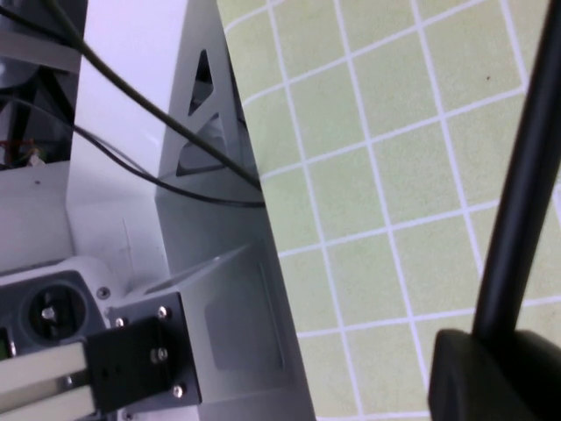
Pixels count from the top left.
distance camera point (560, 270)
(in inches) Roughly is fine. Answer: 6
